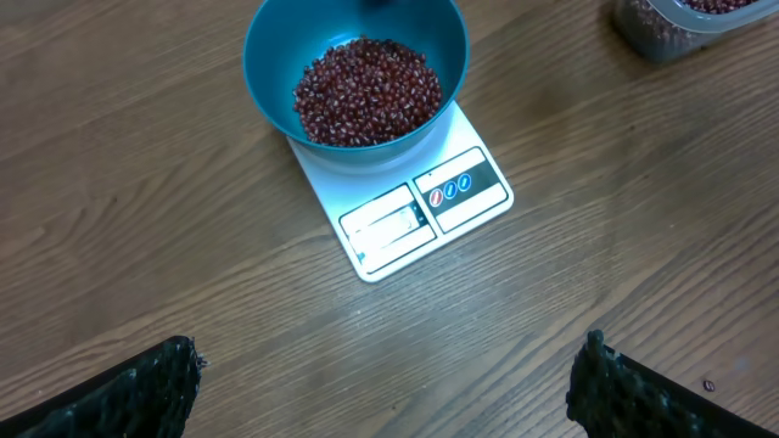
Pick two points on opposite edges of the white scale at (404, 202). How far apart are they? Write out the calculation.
Physical size ~ 15.1 cm
Edge pixels: (327, 213), (477, 135)
Apparent size = sqrt((477 - 327)**2 + (213 - 135)**2) = 169 px
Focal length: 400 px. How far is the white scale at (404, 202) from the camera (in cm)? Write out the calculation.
Depth = focal length * physical size / apparent size = 400 * 15.1 / 169 = 35.7 cm
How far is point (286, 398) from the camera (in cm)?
32.2
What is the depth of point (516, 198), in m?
0.36
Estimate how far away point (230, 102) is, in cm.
40.4
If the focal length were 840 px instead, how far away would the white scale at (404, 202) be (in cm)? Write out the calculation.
Depth = focal length * physical size / apparent size = 840 * 15.1 / 169 = 75.1 cm
